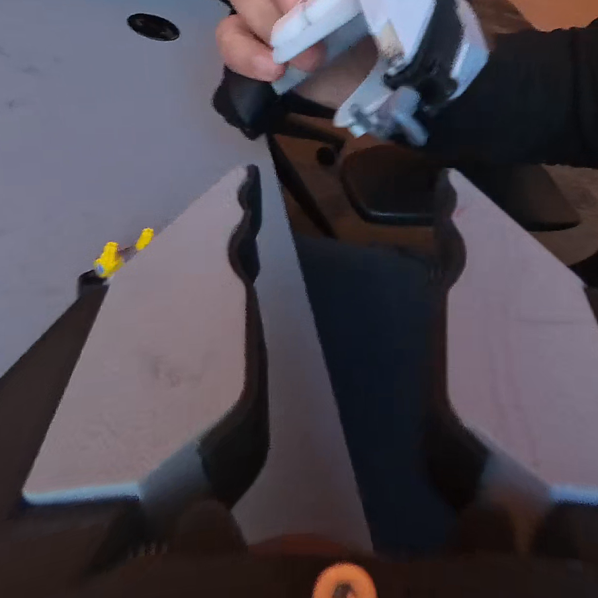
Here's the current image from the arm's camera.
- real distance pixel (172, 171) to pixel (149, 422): 0.229 metres.
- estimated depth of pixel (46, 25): 0.326 metres.
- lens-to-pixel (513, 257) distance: 0.095 metres.
